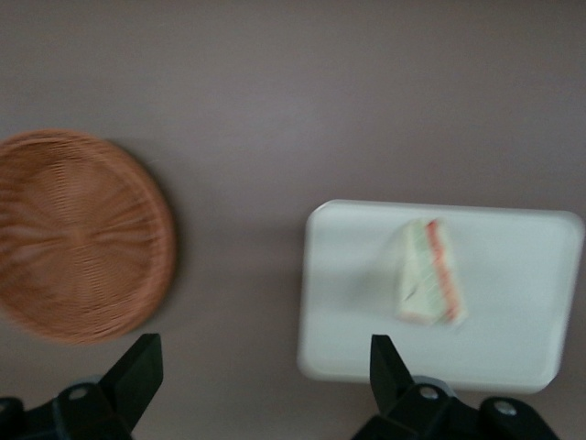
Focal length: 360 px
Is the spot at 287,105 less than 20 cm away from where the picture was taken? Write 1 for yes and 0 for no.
0
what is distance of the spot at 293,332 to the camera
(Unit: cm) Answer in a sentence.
The range from the camera to the spot at 293,332 is 53.0 cm.
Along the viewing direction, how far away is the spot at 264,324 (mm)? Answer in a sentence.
From where the picture was taken, the spot at 264,324 is about 530 mm away.
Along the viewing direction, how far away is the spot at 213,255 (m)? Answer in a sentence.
From the lens, the spot at 213,255 is about 0.516 m away.
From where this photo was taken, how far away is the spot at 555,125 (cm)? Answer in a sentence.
The spot at 555,125 appears at a camera distance of 47.1 cm.
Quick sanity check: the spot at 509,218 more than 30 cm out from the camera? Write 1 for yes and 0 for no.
1
